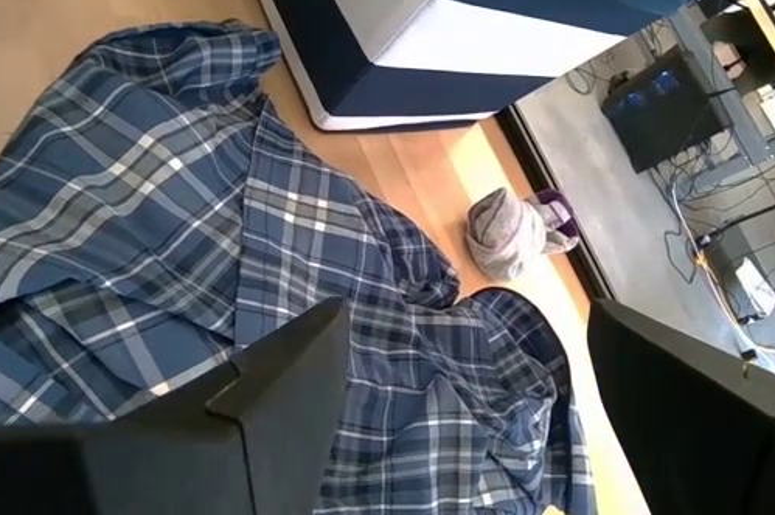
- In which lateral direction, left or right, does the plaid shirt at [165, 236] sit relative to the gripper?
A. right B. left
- B
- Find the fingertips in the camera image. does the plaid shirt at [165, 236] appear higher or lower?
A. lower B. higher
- B
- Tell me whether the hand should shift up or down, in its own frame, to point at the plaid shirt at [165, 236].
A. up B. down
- B
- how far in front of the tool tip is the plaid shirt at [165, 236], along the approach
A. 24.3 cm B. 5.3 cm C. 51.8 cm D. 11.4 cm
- D
